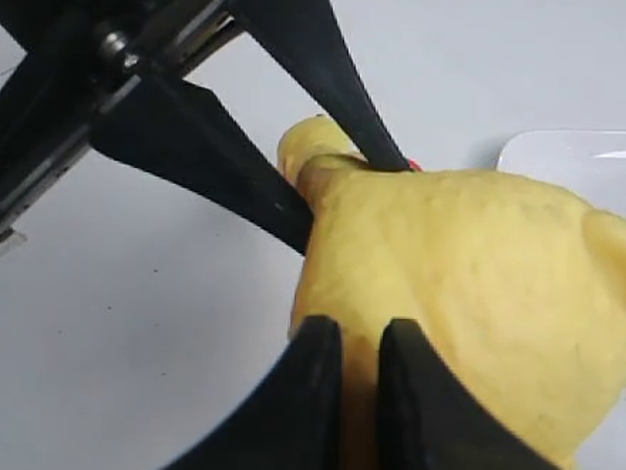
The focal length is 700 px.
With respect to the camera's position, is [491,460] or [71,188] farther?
[71,188]

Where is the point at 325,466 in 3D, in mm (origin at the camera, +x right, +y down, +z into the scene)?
(1, 23, 71)

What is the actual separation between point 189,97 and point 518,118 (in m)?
0.351

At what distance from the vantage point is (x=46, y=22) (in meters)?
0.172

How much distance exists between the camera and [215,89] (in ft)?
1.618

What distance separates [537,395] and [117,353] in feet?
0.952

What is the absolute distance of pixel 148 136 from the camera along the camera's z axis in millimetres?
173

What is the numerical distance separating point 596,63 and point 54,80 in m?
0.434

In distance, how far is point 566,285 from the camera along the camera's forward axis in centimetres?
14.7

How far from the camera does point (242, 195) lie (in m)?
0.178

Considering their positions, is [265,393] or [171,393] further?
[171,393]

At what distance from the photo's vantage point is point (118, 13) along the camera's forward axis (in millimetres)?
167

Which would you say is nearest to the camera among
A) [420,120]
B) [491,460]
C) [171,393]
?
[491,460]

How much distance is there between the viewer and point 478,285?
0.143 metres

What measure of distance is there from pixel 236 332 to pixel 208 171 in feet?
0.751

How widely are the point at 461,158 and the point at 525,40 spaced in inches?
4.99

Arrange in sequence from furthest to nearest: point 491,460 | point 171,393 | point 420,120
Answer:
point 420,120 > point 171,393 > point 491,460

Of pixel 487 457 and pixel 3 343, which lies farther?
pixel 3 343

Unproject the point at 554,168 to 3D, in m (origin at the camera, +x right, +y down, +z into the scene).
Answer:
(0.157, -0.043, 0.449)

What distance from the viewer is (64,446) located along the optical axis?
0.363 metres

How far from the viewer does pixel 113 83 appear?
0.558ft

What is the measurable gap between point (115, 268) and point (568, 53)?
0.351 m

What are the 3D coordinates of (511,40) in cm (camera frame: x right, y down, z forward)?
(14.9, -14.6, 51.5)
